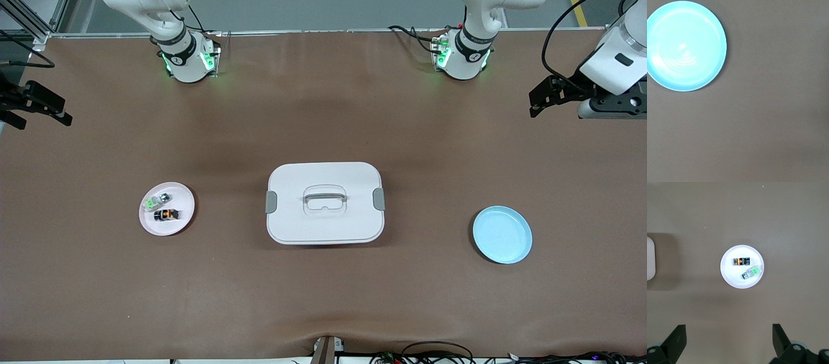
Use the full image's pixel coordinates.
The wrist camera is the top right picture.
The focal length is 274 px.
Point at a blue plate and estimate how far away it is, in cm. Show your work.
Pixel: (683, 46)
Opposite edges: (683, 1), (683, 91)
Apparent span = 91 - 1 = 90 px
True span ≈ 18.6 cm
Distance from the camera = focal length * true span / apparent span = 274 * 18.6 / 90 = 56.6 cm
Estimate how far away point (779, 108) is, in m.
0.60
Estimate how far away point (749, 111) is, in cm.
60.8
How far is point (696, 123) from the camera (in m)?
0.62
